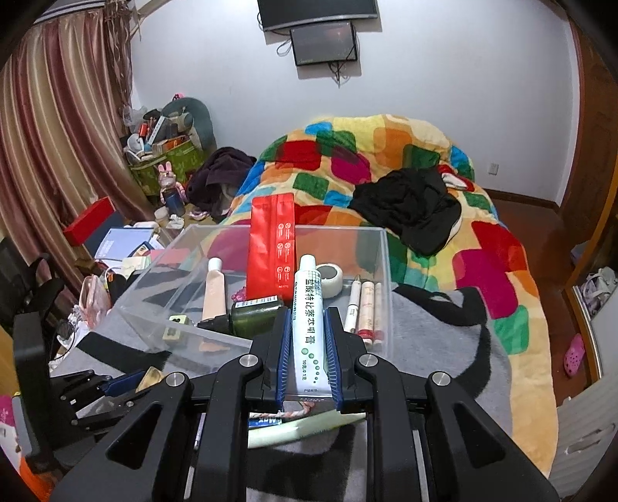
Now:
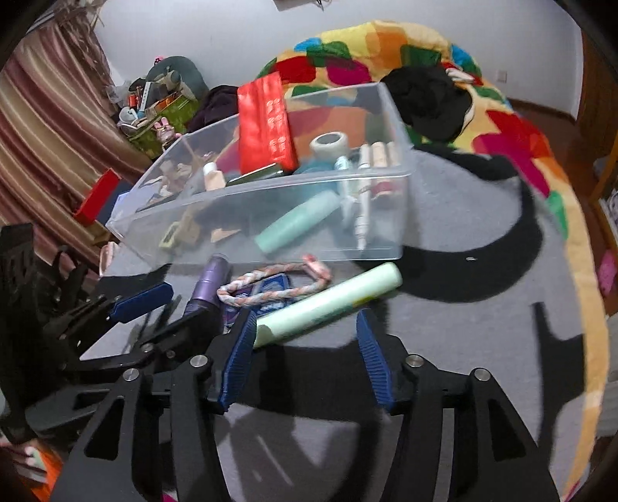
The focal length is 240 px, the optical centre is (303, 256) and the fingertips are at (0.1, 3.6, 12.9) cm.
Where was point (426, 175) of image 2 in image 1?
[404, 321]
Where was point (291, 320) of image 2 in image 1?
[280, 435]
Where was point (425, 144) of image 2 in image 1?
[408, 280]
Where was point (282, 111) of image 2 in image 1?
[291, 239]
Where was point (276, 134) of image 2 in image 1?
[283, 261]
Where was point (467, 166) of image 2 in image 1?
[440, 314]
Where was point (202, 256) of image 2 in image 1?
[205, 358]
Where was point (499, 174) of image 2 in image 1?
[466, 321]
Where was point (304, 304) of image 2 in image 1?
[294, 426]
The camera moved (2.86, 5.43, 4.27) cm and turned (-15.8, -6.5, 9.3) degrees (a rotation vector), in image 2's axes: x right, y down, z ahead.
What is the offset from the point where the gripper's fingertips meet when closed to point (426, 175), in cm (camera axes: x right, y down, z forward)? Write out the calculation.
Same point in image 1: (404, 321)
Lens distortion: too large to triangulate
Estimated depth ~ 17.7 cm
Right of the camera ~ 10.5 cm
Down from the camera ~ -7.0 cm
From the fingertips = (right, down, depth) - fingertips = (10.5, -7.0, 17.7) - (0.1, 3.6, 12.9) = (10.4, -10.6, 4.8) cm
Is that point where the fingertips would close? no
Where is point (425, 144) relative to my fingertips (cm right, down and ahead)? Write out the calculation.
Same point in image 1: (408, 280)
Lens distortion: too large to triangulate
Estimated depth ~ 19.3 cm
Right of the camera ~ 11.8 cm
Down from the camera ~ -10.9 cm
From the fingertips = (right, down, depth) - fingertips = (11.8, -10.9, 19.3) - (0.1, 3.6, 12.9) = (11.7, -14.5, 6.4) cm
Is that point where the fingertips would close? no
